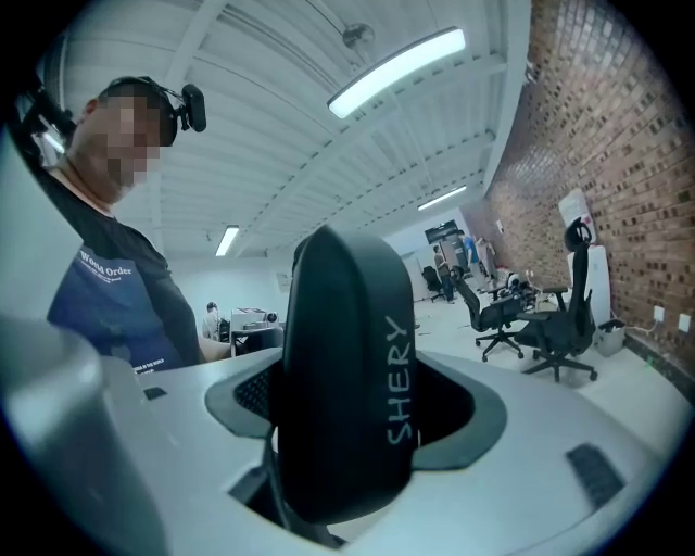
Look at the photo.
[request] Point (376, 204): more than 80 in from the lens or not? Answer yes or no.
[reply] Yes.
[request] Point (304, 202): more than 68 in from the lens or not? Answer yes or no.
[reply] Yes.
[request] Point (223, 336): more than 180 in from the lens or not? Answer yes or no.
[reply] No.
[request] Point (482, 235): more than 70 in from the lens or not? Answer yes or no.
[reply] Yes.
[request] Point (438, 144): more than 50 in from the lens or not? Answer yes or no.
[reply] Yes.
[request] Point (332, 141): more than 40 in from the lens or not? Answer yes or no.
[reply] Yes.
